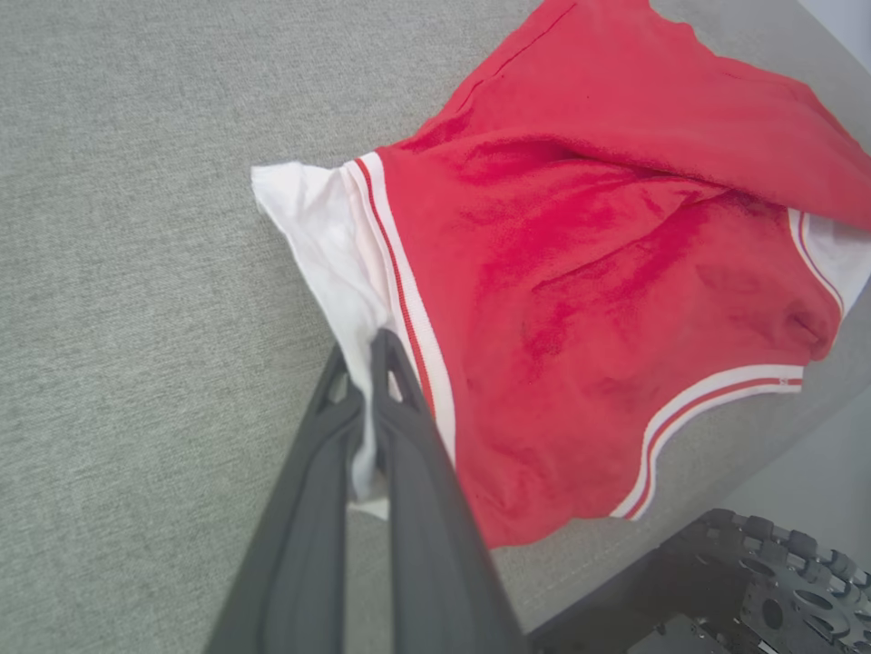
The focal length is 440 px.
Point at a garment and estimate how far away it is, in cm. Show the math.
Pixel: (614, 275)
Edges: (486, 60), (743, 396)
Apparent size = √((743 − 486)² + (396 − 60)²) = 423 px
Physical size ≈ 23.0 cm
Distance = focal length × physical size / apparent size = 440 × 23.0 / 423 = 23.9 cm
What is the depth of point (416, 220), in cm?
19.3
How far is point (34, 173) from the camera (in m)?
0.178
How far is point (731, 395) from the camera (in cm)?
22.7
